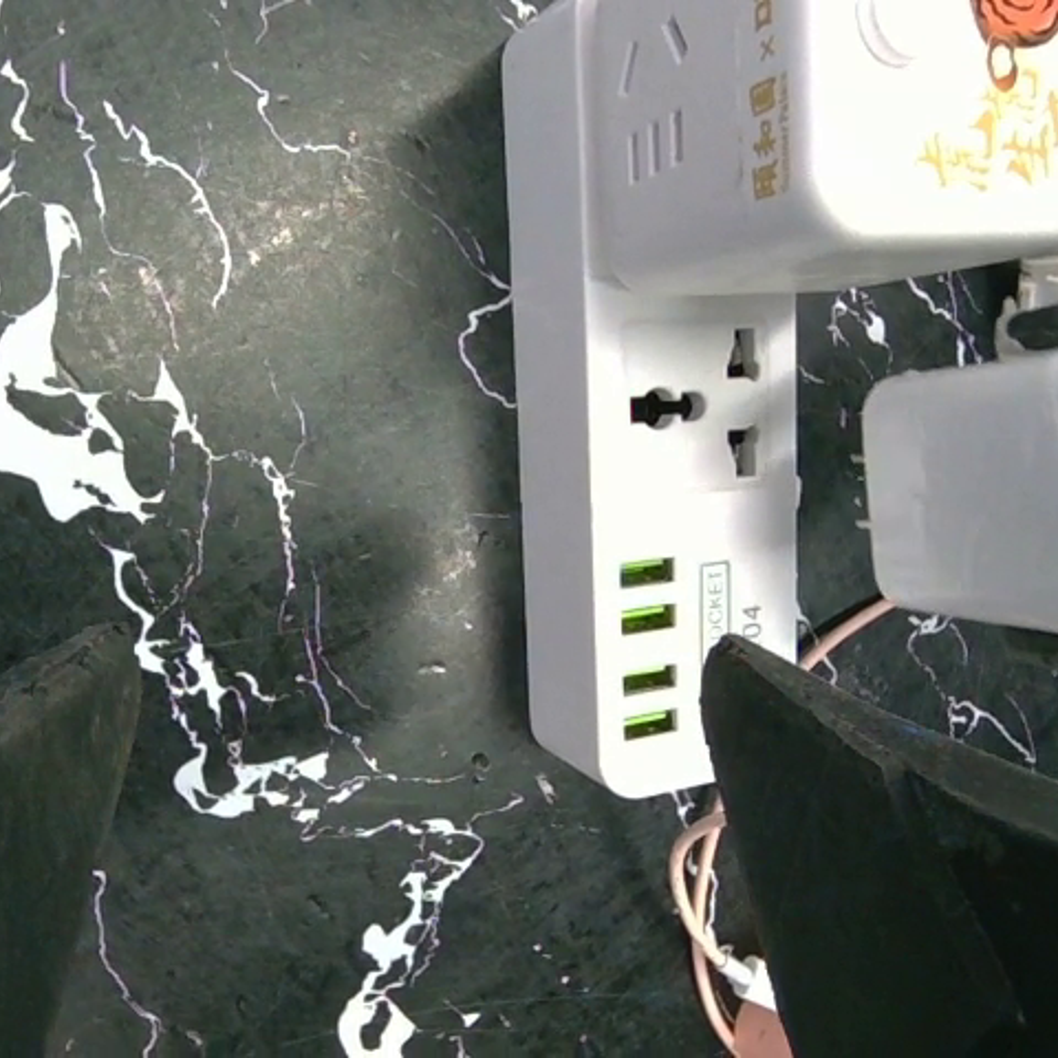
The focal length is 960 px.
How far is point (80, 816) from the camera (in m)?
0.13
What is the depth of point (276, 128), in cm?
18.2
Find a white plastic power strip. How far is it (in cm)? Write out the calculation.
Pixel: (660, 501)
Edge pixels: (521, 402), (794, 391)
Span in pixels = √((794 - 521)² + (402 - 391)²) = 273 px
Real span ≈ 5.5 cm
Depth = focal length · real span / span in pixels = 960 · 5.5 / 273 = 19.3 cm
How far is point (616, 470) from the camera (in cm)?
18.1
